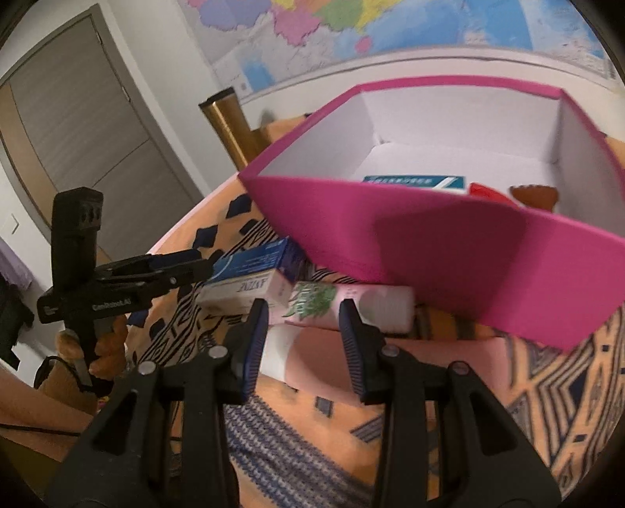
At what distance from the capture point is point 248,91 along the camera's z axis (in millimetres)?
531

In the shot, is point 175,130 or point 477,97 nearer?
point 477,97

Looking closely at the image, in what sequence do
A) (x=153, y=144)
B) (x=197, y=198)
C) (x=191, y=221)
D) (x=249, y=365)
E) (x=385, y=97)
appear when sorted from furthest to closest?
(x=197, y=198), (x=153, y=144), (x=191, y=221), (x=385, y=97), (x=249, y=365)

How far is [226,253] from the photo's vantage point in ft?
1.009

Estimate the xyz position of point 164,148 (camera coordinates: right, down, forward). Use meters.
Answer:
(-0.845, -0.601, 1.095)

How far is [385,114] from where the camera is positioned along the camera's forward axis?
298mm

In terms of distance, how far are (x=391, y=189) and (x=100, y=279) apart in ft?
0.751

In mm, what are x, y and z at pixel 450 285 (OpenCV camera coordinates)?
(84, 20, 128)

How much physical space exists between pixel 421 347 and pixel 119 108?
1.560m

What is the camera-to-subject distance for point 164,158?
43.96 inches

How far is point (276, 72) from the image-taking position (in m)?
0.426

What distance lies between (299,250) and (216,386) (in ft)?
0.541

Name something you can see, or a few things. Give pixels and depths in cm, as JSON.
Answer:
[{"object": "pink box", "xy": [450, 266], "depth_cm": 11.6}, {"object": "pink tube", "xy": [379, 307], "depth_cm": 14.8}]

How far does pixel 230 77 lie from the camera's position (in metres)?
0.521

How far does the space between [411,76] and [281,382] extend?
16.88 inches

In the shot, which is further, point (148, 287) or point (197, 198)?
point (197, 198)

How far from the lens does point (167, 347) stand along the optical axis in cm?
22.5

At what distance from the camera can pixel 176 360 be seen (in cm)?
20.8
